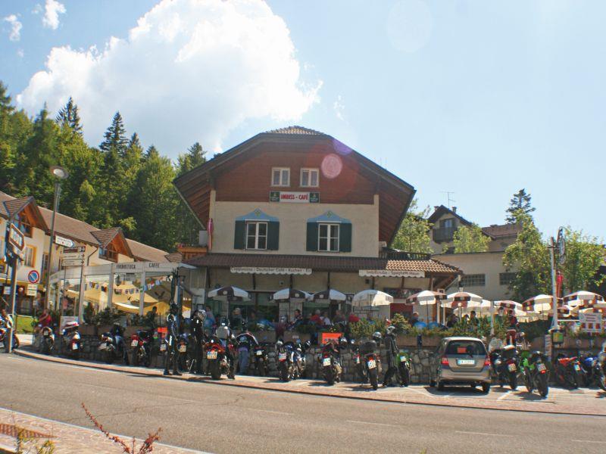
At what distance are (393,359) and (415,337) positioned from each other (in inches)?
102

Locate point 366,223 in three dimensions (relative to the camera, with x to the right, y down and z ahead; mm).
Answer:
(3260, -176, 29906)

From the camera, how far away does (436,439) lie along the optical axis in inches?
339

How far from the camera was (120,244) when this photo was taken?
56.8 meters

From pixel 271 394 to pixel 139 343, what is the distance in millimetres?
8098

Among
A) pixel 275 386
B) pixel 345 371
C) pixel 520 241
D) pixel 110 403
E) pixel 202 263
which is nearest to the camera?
pixel 110 403

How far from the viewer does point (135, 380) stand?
1521 centimetres

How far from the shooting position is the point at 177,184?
30.4 metres

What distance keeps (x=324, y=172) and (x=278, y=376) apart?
46.0ft

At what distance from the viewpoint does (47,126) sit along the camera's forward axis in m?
69.6

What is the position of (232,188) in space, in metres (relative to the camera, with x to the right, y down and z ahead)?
(-3.75, -2.06, 30.70)

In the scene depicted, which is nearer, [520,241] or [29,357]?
[29,357]

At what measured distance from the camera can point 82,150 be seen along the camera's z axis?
7388 centimetres

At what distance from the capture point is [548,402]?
14.3 m

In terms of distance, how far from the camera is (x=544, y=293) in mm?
44500

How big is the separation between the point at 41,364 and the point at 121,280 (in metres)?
9.56

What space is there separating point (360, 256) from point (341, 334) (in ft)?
33.8

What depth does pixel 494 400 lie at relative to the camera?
47.1ft

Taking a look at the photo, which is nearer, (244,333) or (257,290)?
(244,333)

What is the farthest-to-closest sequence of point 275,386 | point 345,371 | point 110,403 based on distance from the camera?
point 345,371 > point 275,386 > point 110,403

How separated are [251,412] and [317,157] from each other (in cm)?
2126

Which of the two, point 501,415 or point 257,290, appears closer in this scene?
point 501,415

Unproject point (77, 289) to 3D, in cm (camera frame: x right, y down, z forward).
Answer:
(-1396, 387, 3594)
